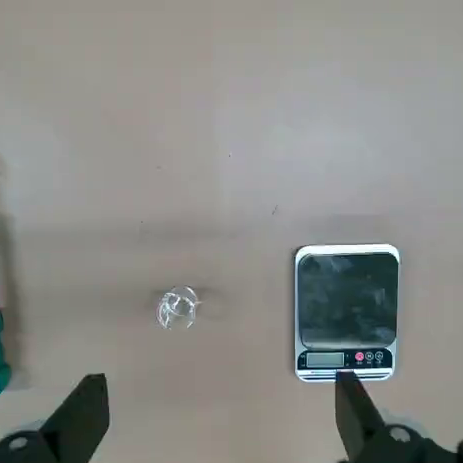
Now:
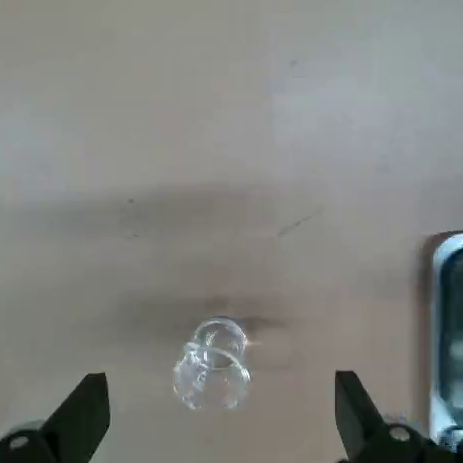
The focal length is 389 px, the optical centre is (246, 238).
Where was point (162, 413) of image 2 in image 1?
[145, 342]
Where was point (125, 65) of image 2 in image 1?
[141, 150]
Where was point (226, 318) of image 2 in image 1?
[187, 286]
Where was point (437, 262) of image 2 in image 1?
[297, 261]
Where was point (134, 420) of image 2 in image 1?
[128, 346]
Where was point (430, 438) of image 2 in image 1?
[294, 359]
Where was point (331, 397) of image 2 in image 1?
[242, 335]
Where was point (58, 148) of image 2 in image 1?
[101, 189]
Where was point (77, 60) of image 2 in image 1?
[116, 145]
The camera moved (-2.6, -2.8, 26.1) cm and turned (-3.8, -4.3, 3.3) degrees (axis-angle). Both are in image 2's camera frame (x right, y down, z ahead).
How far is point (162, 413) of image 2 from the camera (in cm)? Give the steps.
In image 1: (145, 342)
Lens distortion: small
Without the rotation = (145, 342) rotated by (3.8, 4.3, -3.3) degrees = (182, 318)
Shift in y = 318 - 413 = -95 px
Pixels from centre = 318 - 238 = 80 px
Depth = (focal length * move down - pixels from centre * move ahead) / shift = (389 * (-2.8) - 80 * 26.1) / (-95) = (-1089.2 - 2088) / (-95) = -3177.2 / (-95) = 33.4 cm
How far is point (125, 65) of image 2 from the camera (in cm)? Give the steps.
In image 1: (141, 150)
Lens distortion: small
Without the rotation = (141, 150) rotated by (3.8, 4.3, -3.3) degrees = (165, 130)
Shift in y = 130 - 65 = 65 px
Pixels from centre = 130 - 238 = -108 px
Depth = (focal length * move down - pixels from centre * move ahead) / shift = (389 * (-2.8) - (-108) * 26.1) / 65 = (-1089.2 - (-2818.8)) / 65 = 1729.6 / 65 = 26.6 cm
